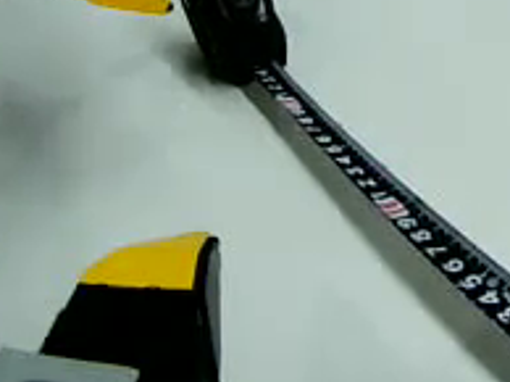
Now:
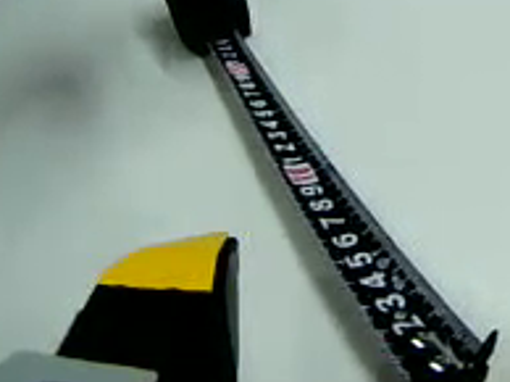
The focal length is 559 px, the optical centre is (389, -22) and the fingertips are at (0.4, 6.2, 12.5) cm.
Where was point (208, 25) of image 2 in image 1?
[249, 54]
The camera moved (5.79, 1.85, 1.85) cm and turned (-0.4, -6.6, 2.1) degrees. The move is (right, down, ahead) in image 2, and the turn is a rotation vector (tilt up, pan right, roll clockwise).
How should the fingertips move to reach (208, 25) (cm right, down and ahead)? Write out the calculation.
In image 1: (249, 54)
Lens distortion: small
Corrected for the turn = (249, 54) rotated by (0.4, 6.6, -2.1) degrees = (319, 52)
Shift in x = 319 - 208 = 111 px
Pixels from centre = 319 - 389 = -70 px
Depth = (focal length · move right - pixels from centre · move ahead) / shift = (559 · 5.79 - (-70) · 1.85) / 111 = (3236.61 - (-129.5)) / 111 = 3366.11 / 111 = 30.3 cm
Right of the camera ≈ -10.2 cm
Down from the camera ≈ 2.6 cm
From the fingertips = (right, down, depth) - fingertips = (-10.2, 2.6, 30.3) - (0.4, 6.2, 12.5) = (-10.6, -3.6, 17.8) cm
If I closed now, would that point be between the fingertips? no
